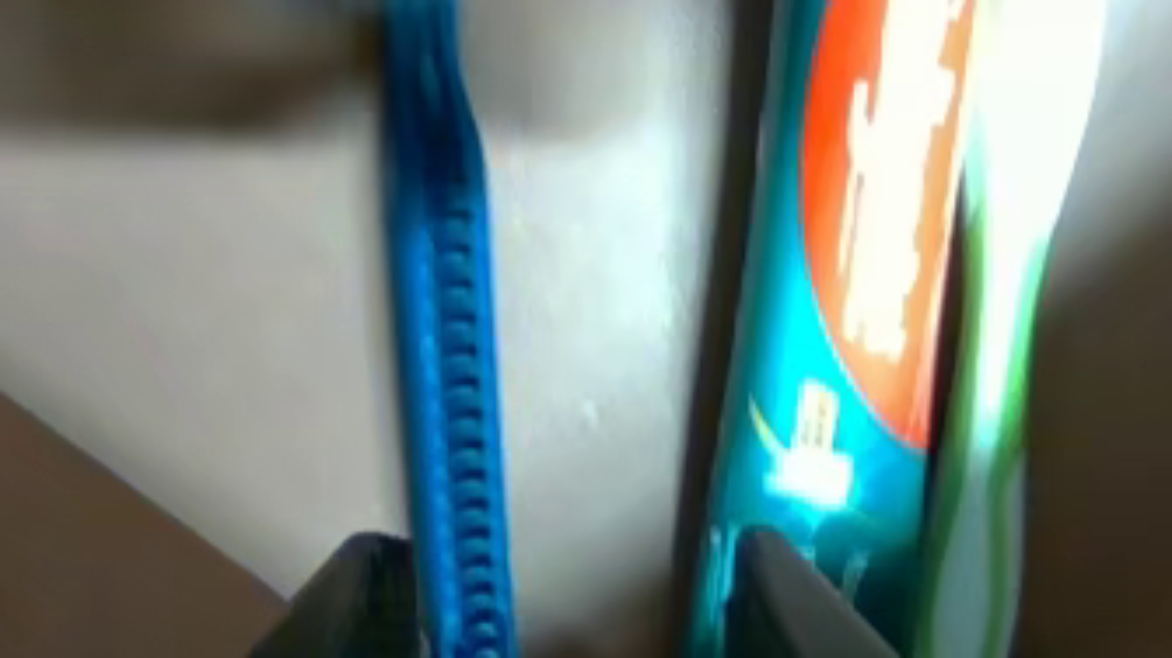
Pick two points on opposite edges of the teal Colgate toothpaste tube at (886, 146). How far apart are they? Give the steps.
Real size: about 2.1 cm
Endpoints: (764, 129), (961, 157)
Size in pixels = sqrt((961 - 764)^2 + (157 - 129)^2) = 199 px
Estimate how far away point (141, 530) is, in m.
0.146
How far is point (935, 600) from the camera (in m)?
0.139
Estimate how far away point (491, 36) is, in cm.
13.0
